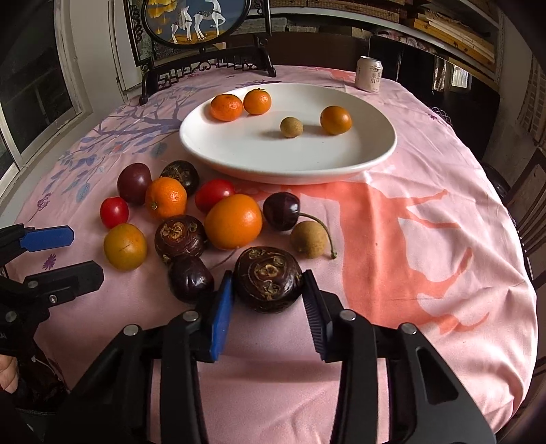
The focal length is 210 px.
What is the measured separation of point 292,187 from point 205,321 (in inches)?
5.39

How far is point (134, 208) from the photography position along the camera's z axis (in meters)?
0.18

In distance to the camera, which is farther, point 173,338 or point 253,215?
point 253,215

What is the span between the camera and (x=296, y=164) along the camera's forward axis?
0.20 meters

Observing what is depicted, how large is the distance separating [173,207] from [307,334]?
0.425 feet

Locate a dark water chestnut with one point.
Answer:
(268, 278)

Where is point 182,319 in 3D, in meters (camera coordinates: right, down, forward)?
(-0.036, 0.039, 0.075)

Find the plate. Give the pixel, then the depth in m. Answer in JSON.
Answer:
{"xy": [341, 160], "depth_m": 0.200}

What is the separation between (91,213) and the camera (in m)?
0.18

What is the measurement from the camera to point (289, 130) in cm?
21.5

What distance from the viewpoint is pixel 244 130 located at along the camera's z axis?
0.25 meters

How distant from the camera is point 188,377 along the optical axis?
0.152ft

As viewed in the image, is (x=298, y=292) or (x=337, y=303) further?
(x=298, y=292)

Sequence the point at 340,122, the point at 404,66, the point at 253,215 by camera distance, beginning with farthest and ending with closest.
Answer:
the point at 404,66
the point at 340,122
the point at 253,215

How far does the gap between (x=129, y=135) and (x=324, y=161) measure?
1.138 feet

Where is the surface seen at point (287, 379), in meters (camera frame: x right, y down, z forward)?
(0.009, 0.084, 0.090)

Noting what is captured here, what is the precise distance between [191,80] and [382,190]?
63.5cm

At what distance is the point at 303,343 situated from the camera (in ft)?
0.35

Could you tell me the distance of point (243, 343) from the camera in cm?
10.7

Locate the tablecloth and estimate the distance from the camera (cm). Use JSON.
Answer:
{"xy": [426, 272], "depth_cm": 12.4}
